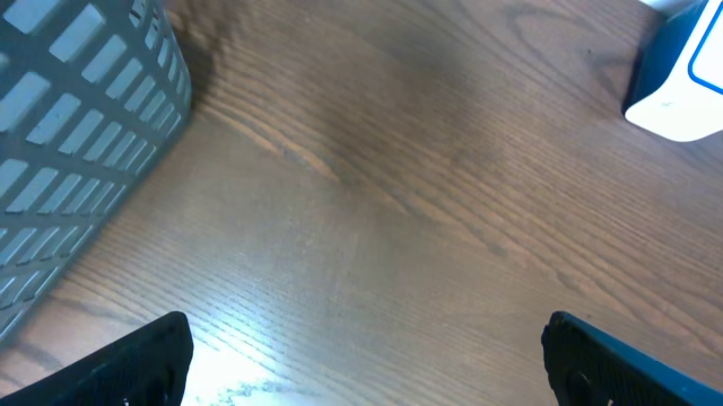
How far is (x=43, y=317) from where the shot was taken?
0.301 metres

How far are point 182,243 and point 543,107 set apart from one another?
38.7cm

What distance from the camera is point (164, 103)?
25.2 cm

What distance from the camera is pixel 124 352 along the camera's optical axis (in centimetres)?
7.3

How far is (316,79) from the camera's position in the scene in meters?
0.359

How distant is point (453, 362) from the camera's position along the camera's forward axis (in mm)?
347

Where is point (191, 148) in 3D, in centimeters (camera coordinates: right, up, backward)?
(-15.8, 5.1, -33.4)

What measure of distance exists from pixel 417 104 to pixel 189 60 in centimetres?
22.3

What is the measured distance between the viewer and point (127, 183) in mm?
280

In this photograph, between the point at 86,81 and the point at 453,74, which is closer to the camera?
the point at 86,81

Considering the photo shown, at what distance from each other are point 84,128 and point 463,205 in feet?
1.001

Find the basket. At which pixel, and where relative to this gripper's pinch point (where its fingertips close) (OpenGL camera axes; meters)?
(78,124), offset (-0.142, 0.074, -0.086)

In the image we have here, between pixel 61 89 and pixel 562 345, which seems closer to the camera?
pixel 562 345

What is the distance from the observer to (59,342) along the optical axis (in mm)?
301

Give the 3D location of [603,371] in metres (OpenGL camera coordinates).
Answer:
(0.046, -0.032, -0.070)

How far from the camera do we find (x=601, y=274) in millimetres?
380

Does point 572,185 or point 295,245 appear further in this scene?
point 572,185

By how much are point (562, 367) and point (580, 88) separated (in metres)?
0.406

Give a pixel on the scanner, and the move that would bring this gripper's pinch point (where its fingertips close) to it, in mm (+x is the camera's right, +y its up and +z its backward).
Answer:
[684,78], offset (305, 154, -250)
